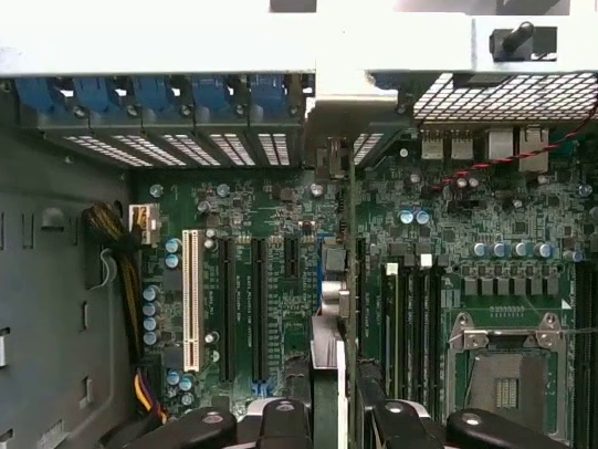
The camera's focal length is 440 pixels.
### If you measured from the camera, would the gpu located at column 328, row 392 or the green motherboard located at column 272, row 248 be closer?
gpu

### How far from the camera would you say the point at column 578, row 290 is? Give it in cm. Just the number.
27.0

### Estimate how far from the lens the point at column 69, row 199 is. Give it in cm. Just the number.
20.5

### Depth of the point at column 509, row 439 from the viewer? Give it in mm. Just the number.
89

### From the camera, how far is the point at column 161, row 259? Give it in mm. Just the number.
273

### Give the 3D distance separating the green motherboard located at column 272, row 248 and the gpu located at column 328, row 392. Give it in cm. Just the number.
14.8

